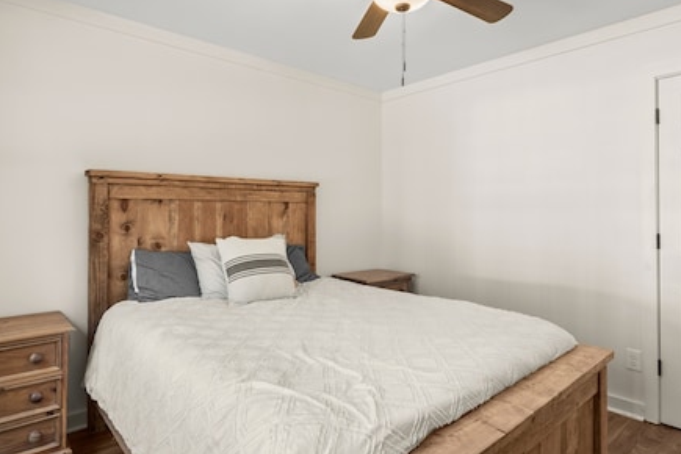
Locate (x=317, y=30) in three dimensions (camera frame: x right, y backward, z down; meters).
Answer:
(-0.15, -2.71, -1.28)

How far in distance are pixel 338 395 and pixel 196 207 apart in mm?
2004

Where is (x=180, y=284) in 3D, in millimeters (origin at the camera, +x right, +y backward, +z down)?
(-931, -2534, 328)

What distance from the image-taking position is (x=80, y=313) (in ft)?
8.28

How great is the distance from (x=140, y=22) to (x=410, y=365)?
8.51 feet

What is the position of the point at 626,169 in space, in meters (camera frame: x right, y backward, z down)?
(1.81, -2.65, -0.36)

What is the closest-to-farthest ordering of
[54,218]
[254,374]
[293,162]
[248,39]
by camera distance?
[254,374] < [54,218] < [248,39] < [293,162]

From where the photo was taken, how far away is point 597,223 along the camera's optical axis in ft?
9.19

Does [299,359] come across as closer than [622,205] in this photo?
Yes

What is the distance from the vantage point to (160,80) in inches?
110

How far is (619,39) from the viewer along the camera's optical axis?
2.64m

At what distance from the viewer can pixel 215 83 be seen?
3.04 metres

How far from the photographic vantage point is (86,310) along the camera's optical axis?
254 cm

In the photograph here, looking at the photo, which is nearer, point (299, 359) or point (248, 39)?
point (299, 359)

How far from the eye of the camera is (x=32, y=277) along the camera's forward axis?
7.77 feet

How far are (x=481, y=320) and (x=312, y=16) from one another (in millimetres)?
1960

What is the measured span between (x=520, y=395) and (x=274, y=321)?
111 cm

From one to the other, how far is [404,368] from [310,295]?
4.16 feet

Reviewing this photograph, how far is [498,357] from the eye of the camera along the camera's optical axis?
1.60 metres

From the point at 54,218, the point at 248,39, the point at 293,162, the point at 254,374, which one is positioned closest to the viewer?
the point at 254,374

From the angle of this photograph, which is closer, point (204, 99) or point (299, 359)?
point (299, 359)

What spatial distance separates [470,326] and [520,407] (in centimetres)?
56

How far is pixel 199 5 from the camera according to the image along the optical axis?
2.40 meters
